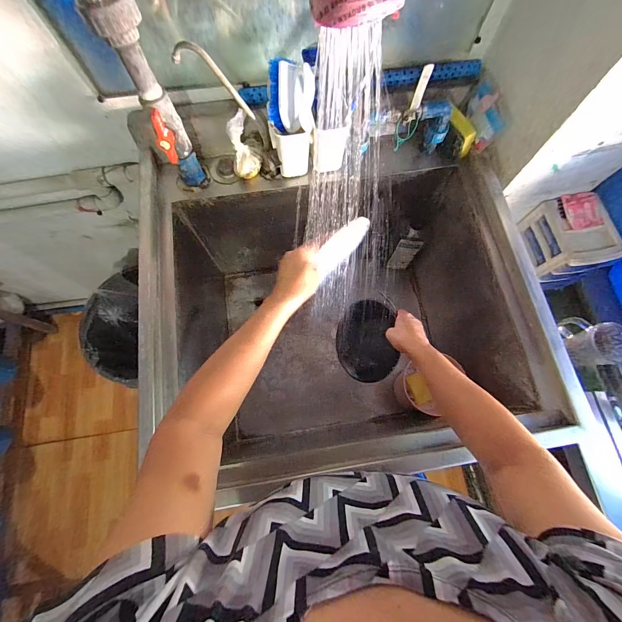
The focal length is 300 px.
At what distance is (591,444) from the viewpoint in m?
0.76

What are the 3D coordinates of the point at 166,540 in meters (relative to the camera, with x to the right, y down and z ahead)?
(-0.105, 0.168, 0.221)

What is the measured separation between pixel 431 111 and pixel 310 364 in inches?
27.57

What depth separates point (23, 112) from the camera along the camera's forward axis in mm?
638

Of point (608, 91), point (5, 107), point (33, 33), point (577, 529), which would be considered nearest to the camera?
point (577, 529)

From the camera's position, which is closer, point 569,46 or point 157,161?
point 569,46

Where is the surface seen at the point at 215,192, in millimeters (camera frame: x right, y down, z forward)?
(-204, -254, 660)

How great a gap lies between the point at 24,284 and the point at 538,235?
1846 millimetres

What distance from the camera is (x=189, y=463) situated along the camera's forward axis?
0.967ft

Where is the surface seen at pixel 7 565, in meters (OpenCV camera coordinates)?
(-1.256, 1.058, 1.271)

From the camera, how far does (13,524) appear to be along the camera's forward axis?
50.45 inches

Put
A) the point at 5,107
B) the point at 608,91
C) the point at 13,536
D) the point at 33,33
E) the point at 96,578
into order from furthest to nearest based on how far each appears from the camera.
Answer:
the point at 13,536 → the point at 5,107 → the point at 33,33 → the point at 608,91 → the point at 96,578

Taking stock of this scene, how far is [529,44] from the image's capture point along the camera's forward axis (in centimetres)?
52.7

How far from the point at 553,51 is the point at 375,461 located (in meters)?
0.72

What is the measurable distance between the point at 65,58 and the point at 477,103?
77.7 cm

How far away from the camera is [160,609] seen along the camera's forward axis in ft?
0.58

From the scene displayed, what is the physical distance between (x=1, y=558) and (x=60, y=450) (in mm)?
445

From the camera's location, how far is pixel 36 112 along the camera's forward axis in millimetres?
637

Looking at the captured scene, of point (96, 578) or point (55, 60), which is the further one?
point (55, 60)

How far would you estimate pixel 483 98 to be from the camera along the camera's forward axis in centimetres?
60.6

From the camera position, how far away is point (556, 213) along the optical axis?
27.92 inches

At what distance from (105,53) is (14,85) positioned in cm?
20.3

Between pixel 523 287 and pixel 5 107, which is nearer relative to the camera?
pixel 523 287
